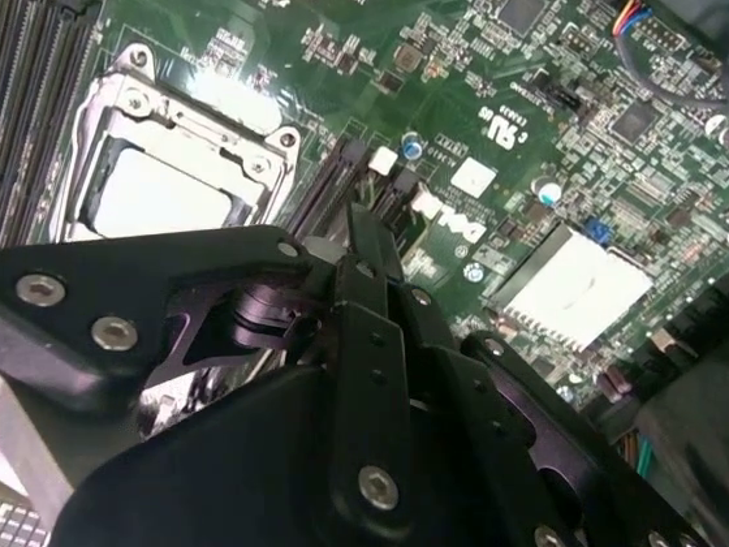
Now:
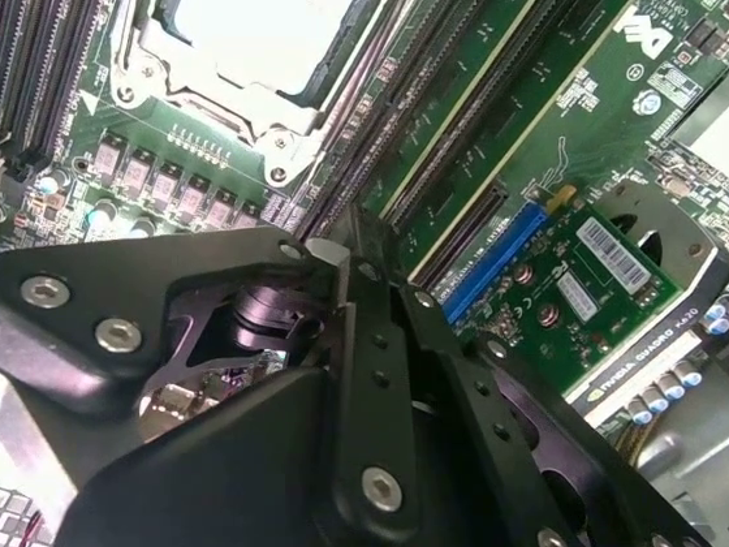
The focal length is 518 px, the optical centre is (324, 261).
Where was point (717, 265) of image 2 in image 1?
hidden
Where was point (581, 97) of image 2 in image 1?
[422, 266]
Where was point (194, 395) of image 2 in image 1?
hidden
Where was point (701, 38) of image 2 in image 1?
[508, 229]
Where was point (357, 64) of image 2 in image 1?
hidden
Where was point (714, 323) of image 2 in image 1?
hidden
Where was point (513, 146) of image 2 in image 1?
hidden
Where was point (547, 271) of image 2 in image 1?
hidden
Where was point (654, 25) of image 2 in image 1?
[470, 220]
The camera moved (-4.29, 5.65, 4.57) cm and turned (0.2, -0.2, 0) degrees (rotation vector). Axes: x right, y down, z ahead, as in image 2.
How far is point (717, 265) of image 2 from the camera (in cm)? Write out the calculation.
In image 1: hidden, so can't triangulate
Estimated depth ~ 12.2 cm
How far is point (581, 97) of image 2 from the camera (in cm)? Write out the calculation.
In image 1: (422, 266)
Lens distortion: small
Without the rotation = (422, 266) rotated by (-0.2, 0.2, 0) degrees = (424, 268)
Disparity in y = 268 - 97 = 171 px
Pixels from centre = 268 - 261 = 7 px
Depth = (focal length * move down - pixels from centre * move ahead) / disparity = (518 * 5.65 - 7 * 4.57) / 171 = (2926.7 - 31.99) / 171 = 2894.71 / 171 = 16.9 cm
